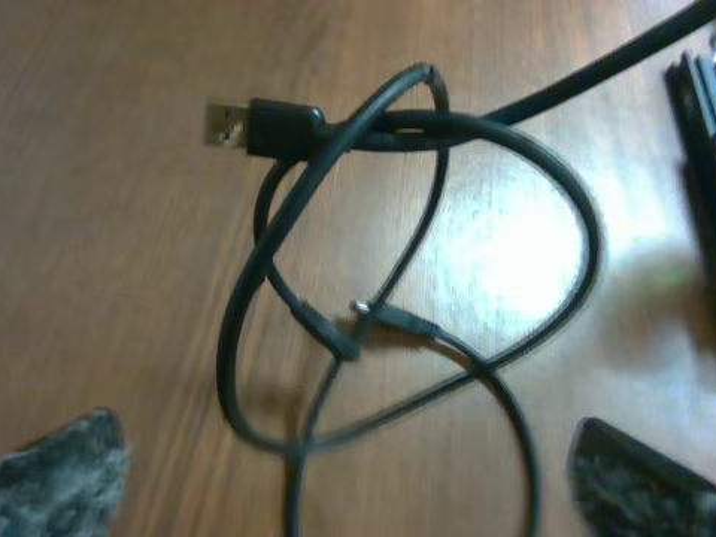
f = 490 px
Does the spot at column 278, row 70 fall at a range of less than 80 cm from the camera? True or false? True.
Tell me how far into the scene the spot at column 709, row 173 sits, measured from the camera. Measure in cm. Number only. 38.7
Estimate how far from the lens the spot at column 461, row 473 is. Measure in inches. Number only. 10.0
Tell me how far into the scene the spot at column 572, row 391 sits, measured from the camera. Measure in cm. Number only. 29.0
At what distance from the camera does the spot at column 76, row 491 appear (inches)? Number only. 3.1
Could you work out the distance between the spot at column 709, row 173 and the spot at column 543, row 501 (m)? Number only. 0.301
